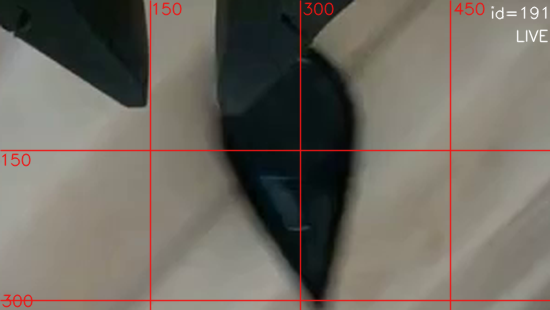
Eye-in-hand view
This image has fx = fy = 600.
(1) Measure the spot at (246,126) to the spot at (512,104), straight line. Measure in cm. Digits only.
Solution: 10
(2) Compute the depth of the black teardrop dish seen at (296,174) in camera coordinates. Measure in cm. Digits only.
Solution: 21
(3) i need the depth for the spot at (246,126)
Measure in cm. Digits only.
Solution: 21
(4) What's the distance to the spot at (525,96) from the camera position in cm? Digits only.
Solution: 23
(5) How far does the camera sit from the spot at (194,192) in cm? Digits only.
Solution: 22
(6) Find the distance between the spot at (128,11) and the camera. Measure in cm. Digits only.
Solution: 9
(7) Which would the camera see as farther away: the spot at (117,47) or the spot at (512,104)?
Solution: spot at (512,104)
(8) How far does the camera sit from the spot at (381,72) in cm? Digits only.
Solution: 22
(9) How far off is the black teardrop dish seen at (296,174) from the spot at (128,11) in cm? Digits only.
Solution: 13
